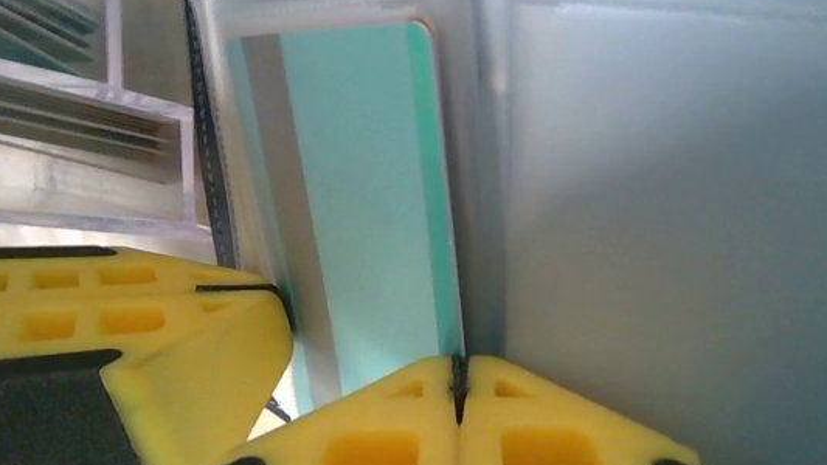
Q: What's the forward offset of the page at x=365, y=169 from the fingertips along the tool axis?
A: 2 centimeters.
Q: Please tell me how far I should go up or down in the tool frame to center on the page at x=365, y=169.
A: 3 centimeters up.
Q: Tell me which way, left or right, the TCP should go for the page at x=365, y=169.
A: Left.
